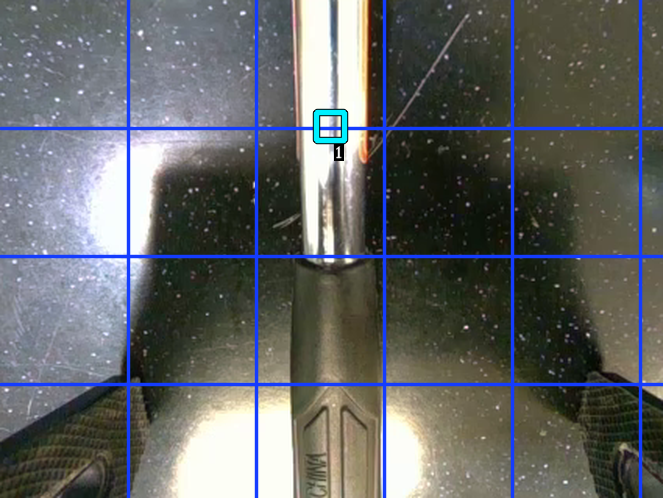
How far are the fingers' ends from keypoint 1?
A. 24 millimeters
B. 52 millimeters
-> B
